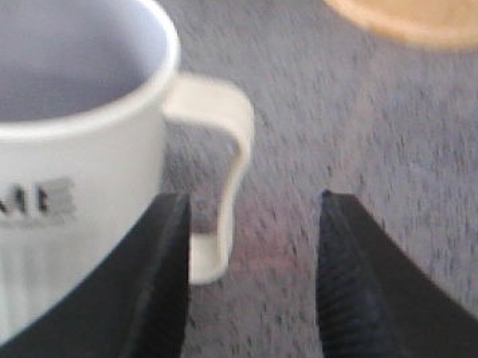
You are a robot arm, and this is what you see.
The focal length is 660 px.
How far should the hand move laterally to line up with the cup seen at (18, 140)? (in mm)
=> Left by 58 millimetres
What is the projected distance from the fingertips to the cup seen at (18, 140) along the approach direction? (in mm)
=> 42 millimetres
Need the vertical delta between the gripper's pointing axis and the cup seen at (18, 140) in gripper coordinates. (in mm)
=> Up by 4 millimetres
